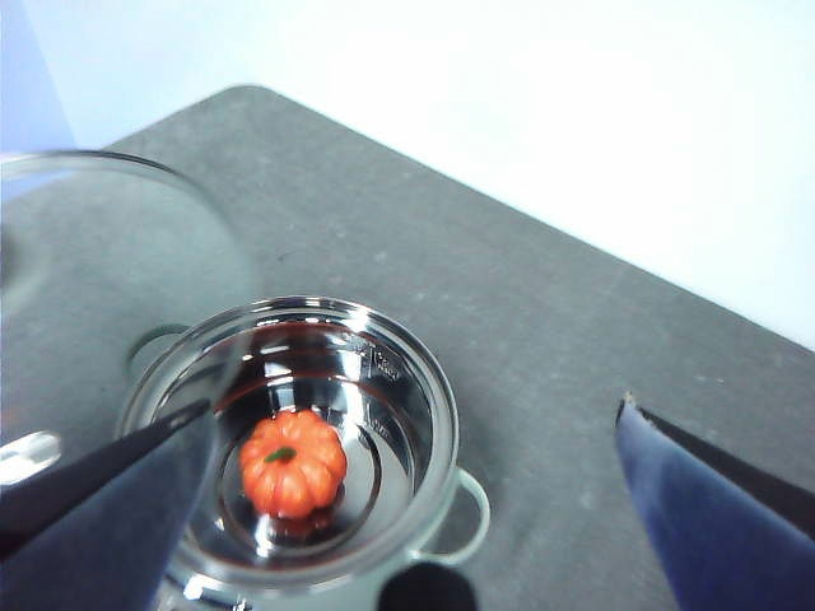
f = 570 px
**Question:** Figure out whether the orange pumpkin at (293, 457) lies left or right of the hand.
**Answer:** left

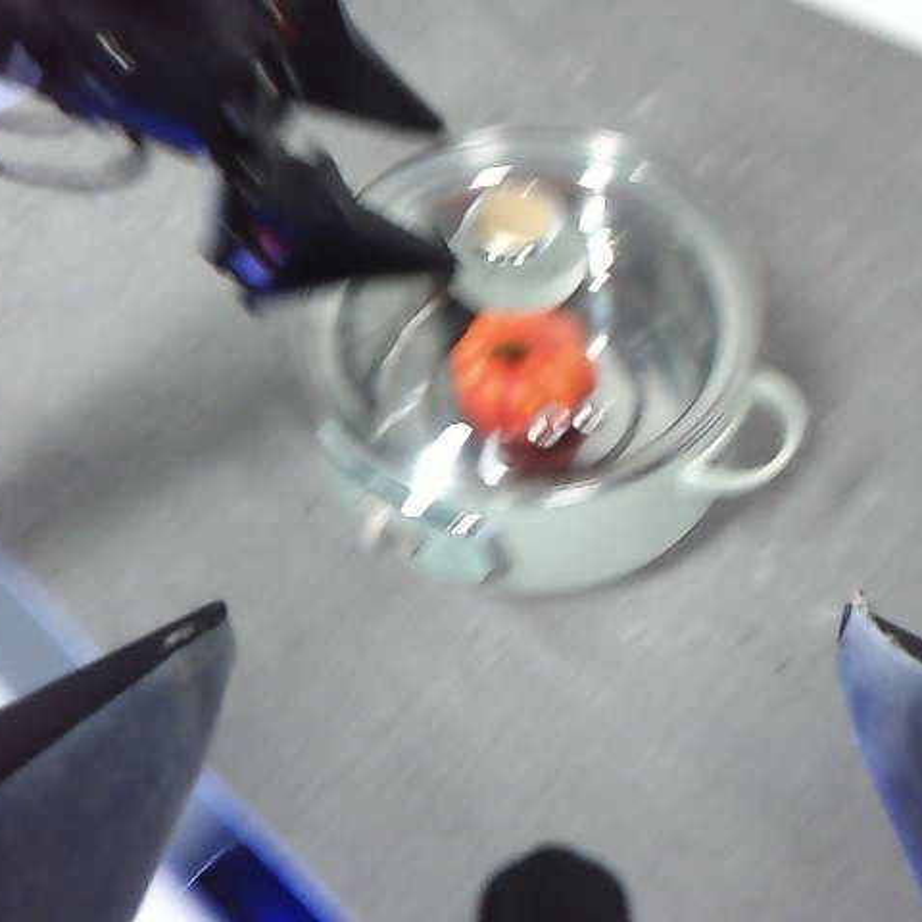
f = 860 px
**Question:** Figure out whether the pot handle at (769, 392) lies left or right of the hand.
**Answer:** right

